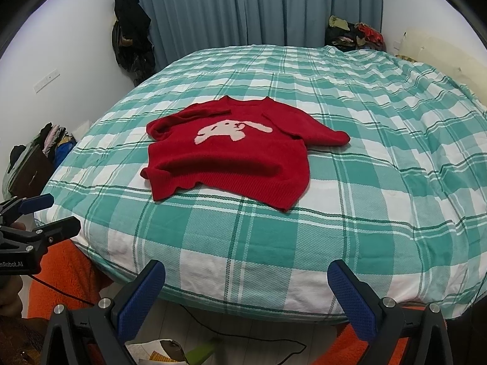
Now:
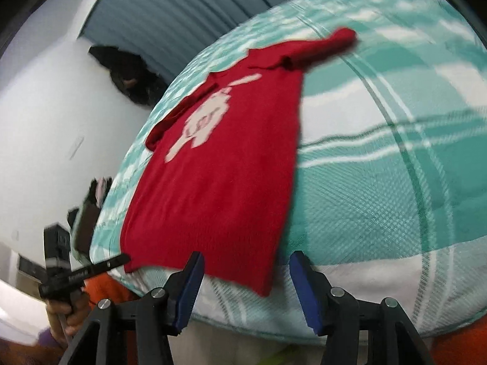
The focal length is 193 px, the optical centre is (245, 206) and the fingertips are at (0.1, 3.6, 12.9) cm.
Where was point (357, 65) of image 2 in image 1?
[338, 166]
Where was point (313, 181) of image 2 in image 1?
[301, 231]
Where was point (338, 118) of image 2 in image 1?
[318, 201]
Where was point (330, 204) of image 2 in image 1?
[307, 244]
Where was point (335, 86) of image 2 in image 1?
[321, 178]
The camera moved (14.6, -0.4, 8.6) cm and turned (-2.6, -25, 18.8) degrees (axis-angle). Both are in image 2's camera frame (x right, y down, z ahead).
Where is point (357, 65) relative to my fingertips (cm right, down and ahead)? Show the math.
Match in image 1: (338, 166)
Lens distortion: too large to triangulate
Estimated depth ≈ 15.1 cm
Right of the camera ≈ 13.2 cm
Down from the camera ≈ -16.5 cm
From the fingertips = (right, down, depth) - fingertips = (13.2, -16.5, 15.1) - (0.1, 3.6, 12.9) = (13.1, -20.1, 2.2) cm
Between the fingers? no
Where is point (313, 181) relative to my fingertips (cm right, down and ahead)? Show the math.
Match in image 1: (301, 231)
Lens distortion: small
With the camera's turn undone = (301, 231) rotated by (2.6, 25, -18.8) degrees = (417, 187)
Shift in x = 417 - 313 = 104 px
Pixels from centre = 417 - 245 = 172 px
Depth = (focal length * move right - pixels from centre * move ahead) / shift = (193 * 14.6 - 172 * 8.6) / 104 = (2817.8 - 1479.2) / 104 = 1338.6 / 104 = 12.9 cm
Right of the camera ≈ 4.8 cm
Down from the camera ≈ -1.7 cm
From the fingertips = (right, down, depth) - fingertips = (4.8, -1.7, 12.9) - (0.1, 3.6, 12.9) = (4.7, -5.3, 0.0) cm
Between the fingers? no
